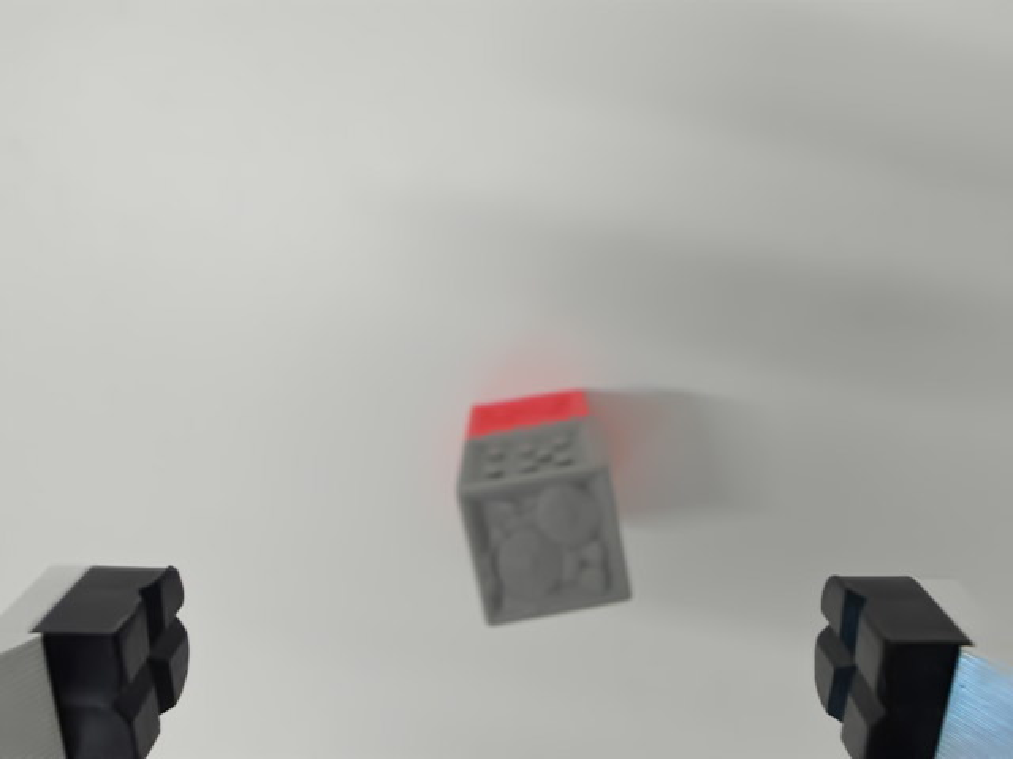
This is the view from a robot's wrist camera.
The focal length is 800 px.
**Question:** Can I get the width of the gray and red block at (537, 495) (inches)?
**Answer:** about 2.1 in

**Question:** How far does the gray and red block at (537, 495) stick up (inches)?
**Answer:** about 4.1 in

